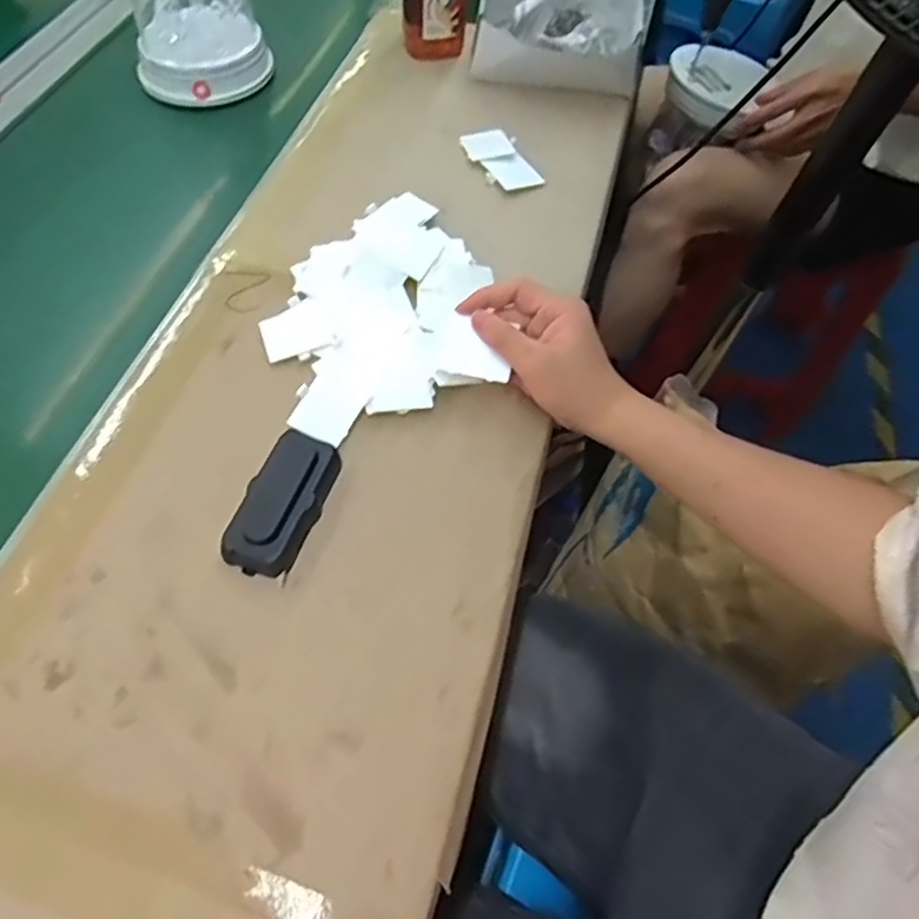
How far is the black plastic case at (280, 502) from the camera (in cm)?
46.9
